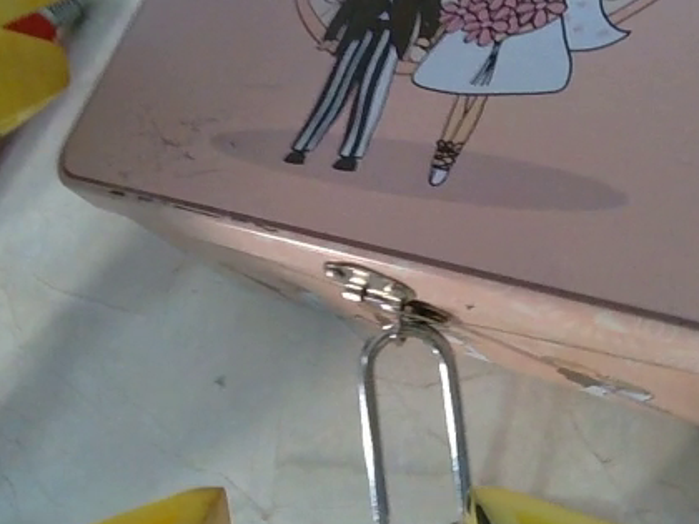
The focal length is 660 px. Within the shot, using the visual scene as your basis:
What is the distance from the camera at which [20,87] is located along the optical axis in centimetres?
22.1

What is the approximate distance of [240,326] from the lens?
25.3cm

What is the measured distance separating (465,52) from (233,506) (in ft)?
0.54

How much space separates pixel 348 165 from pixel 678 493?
11.7 centimetres

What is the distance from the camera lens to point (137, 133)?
0.619 feet

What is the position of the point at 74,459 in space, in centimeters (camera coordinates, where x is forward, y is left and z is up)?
(26.6, 11.4, -8.2)

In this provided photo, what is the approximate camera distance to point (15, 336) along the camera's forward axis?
1.040 feet

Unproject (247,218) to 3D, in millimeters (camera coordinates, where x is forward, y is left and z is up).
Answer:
(155, 24, 10)

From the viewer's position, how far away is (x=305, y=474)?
21.5 centimetres

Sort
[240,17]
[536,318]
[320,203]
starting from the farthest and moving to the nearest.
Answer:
[240,17], [320,203], [536,318]

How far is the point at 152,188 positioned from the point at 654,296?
0.13 metres

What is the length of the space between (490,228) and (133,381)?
194mm

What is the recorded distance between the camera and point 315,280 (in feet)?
0.57

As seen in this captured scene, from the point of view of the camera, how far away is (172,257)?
28.7 cm

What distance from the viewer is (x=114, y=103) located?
0.20 meters

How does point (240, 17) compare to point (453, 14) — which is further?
point (240, 17)

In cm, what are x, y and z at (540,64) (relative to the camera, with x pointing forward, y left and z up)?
(13.3, -3.8, 4.0)

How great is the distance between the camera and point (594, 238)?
113mm

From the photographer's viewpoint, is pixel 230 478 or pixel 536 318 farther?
pixel 230 478

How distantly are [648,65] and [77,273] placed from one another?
271 millimetres

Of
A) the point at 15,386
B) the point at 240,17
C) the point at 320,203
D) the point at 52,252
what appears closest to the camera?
the point at 320,203

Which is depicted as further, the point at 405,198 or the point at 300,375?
the point at 300,375

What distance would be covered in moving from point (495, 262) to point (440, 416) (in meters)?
0.10
